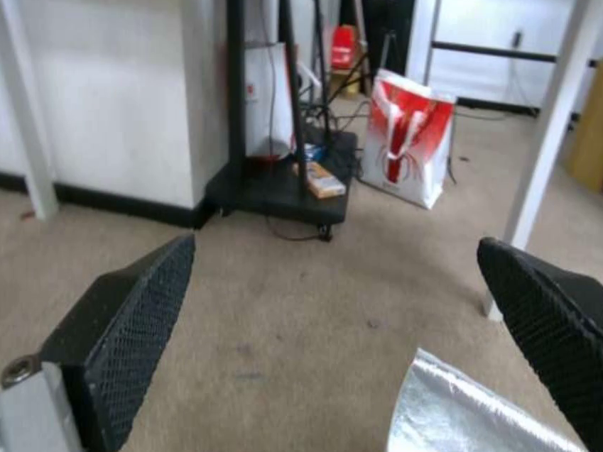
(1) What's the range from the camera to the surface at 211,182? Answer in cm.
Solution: 104.1 cm
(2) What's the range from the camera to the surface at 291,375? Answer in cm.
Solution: 63.1 cm
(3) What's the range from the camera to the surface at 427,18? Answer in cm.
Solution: 247.7 cm
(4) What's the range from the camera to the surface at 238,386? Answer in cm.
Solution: 60.6 cm
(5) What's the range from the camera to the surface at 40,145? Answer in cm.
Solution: 93.3 cm
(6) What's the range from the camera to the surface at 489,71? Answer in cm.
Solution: 248.3 cm
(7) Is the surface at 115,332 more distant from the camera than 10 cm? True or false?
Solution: false
